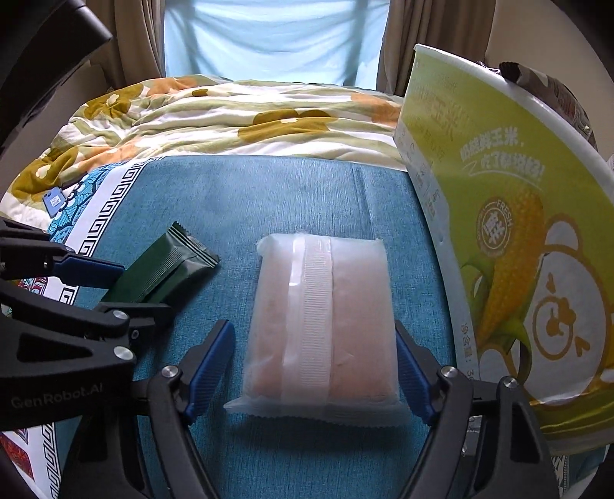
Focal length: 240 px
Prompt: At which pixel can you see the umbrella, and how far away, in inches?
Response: I can't spot any umbrella.

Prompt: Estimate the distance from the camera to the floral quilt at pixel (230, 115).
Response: 23 inches

